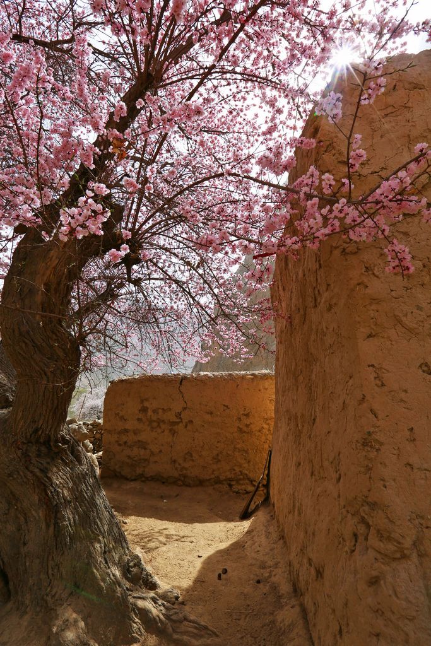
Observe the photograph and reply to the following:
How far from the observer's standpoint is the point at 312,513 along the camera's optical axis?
2324 millimetres

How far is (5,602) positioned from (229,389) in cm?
353

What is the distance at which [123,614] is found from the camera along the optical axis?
93.8 inches

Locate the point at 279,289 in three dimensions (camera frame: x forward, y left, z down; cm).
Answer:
(370, -53, -28)

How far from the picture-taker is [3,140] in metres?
3.96

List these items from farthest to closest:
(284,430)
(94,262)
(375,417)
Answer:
(94,262), (284,430), (375,417)

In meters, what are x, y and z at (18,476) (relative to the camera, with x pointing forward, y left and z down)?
(2.58, 1.15, 0.90)

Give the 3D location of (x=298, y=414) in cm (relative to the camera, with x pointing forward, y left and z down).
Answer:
(286, -54, 59)

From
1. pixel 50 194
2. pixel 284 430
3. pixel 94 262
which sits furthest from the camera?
pixel 94 262

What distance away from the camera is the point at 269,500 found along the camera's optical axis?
4.18m

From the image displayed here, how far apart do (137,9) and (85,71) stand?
1662 millimetres

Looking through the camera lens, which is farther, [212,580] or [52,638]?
[212,580]

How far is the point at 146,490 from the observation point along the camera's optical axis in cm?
555

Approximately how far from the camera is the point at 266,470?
14.9 ft

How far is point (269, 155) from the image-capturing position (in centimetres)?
237

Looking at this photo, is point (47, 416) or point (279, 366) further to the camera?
point (279, 366)

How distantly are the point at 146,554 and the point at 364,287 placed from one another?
3.00 m

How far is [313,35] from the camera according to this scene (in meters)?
3.22

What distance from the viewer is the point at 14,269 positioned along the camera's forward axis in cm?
299

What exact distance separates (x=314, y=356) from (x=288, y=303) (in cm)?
88

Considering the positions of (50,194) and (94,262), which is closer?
(50,194)

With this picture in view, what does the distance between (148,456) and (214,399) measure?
1.16 meters

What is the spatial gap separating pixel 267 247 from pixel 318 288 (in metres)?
0.37
